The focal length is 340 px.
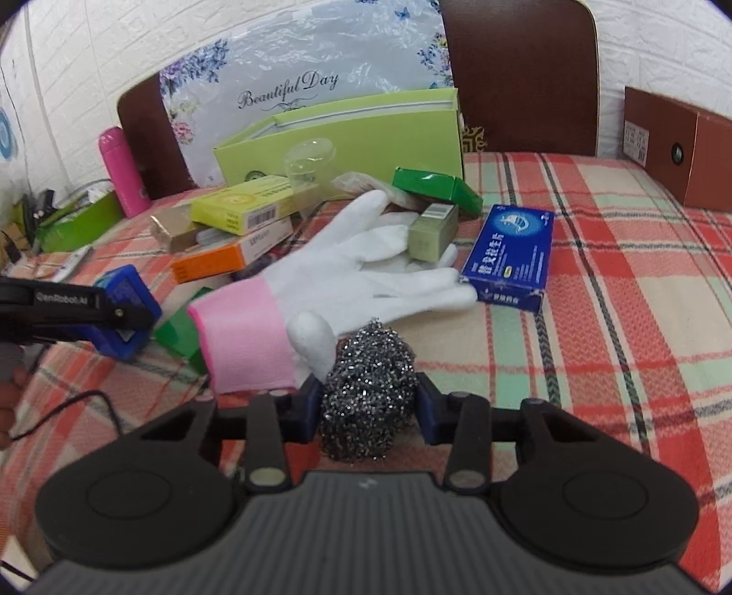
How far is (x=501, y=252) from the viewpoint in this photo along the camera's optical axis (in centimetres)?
22.3

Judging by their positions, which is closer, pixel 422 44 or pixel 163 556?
pixel 163 556

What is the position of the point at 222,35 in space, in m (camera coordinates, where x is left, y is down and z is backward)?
(0.235, -0.425, -0.392)

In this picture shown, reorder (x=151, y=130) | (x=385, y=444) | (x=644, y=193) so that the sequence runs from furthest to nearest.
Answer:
(x=151, y=130)
(x=644, y=193)
(x=385, y=444)

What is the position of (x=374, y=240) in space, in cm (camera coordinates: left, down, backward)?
(-0.5, -3.8, -22.3)

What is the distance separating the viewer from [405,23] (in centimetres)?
33.4

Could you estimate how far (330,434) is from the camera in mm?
111

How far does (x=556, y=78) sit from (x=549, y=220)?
0.266 m

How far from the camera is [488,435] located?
0.237ft

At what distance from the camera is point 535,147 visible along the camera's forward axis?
1.322 feet

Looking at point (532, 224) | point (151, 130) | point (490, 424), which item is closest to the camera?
point (490, 424)

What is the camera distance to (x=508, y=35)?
312 mm

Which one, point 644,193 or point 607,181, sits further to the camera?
point 607,181

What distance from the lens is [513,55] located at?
328 millimetres

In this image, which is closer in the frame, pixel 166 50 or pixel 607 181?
pixel 607 181

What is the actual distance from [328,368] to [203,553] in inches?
3.76

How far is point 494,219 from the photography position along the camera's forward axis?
0.845 feet

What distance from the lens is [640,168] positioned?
0.320 meters

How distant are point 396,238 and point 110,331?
20.2 cm

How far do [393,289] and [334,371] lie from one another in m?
0.085

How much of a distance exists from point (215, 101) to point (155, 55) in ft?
0.657

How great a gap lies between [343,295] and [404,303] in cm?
3.5

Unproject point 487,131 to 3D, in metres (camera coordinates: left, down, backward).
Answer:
(-0.167, -0.231, -0.410)
